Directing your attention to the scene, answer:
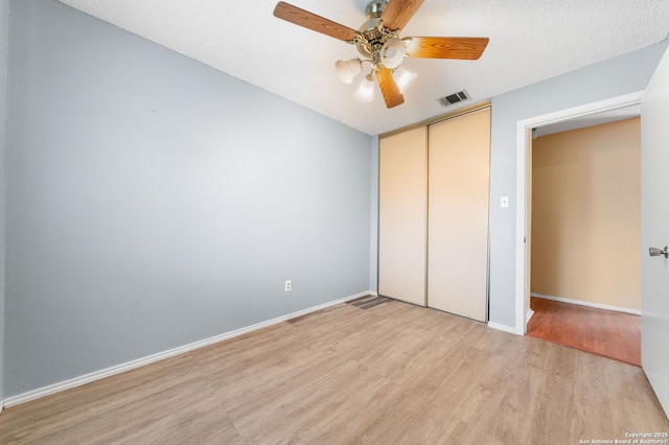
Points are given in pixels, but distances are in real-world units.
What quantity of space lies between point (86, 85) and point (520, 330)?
4.06 m

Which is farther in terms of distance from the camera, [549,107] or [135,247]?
[549,107]

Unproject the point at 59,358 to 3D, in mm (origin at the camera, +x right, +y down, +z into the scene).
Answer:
(-1742, 863, 1522)

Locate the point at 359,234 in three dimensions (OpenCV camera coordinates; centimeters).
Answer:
(36, 18, 357)

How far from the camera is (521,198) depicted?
2.37m

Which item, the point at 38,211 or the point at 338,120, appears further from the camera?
the point at 338,120

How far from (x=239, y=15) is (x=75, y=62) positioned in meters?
1.11

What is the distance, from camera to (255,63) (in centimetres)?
210

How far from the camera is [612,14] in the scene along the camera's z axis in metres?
1.54

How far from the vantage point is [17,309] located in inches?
55.5

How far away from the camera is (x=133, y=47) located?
178 cm

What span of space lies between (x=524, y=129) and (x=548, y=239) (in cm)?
210

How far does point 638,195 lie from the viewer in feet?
9.52

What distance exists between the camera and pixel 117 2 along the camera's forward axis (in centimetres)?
153

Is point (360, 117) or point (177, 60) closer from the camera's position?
point (177, 60)

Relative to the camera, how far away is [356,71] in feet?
5.29

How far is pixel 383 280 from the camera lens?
3.57 metres

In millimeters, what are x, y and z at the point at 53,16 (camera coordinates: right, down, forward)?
(-1759, -1294, 1509)

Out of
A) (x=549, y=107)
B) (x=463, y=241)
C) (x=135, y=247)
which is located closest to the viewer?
(x=135, y=247)

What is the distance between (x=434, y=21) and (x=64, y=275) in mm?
2923

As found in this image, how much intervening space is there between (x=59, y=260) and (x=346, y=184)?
278 centimetres

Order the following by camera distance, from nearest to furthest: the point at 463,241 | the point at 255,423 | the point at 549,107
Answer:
1. the point at 255,423
2. the point at 549,107
3. the point at 463,241

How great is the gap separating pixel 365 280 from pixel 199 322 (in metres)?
2.29
